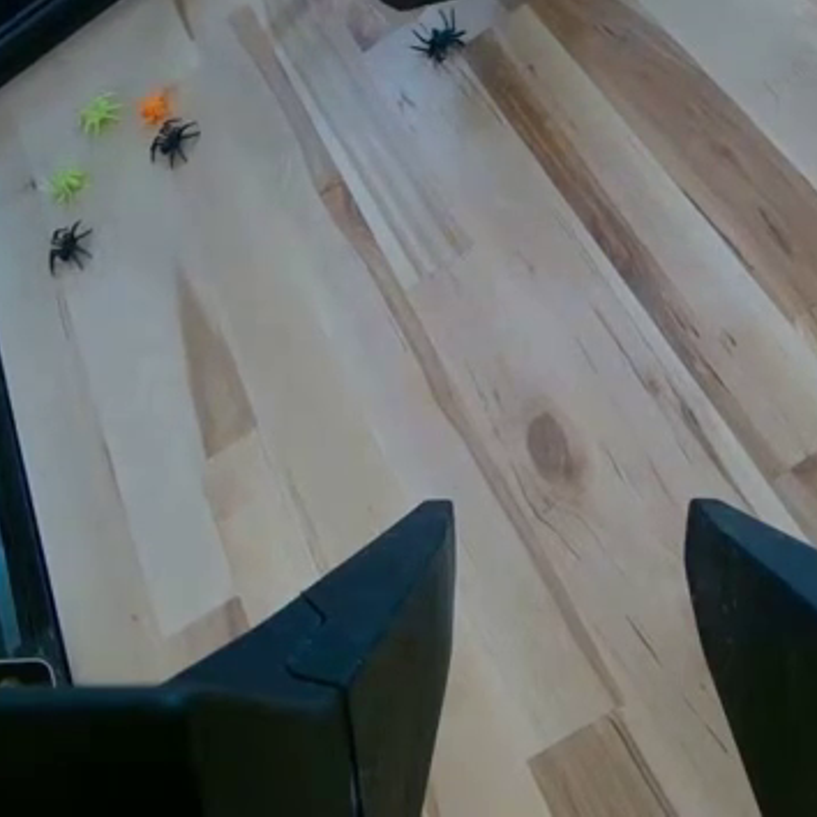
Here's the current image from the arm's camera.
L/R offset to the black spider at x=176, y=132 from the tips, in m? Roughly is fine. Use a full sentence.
In the left-right direction, the black spider at x=176, y=132 is displaced from the claw by 0.21m left.
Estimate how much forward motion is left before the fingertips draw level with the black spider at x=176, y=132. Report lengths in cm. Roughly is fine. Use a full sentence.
To be level with the black spider at x=176, y=132, the gripper must still advance 38cm.
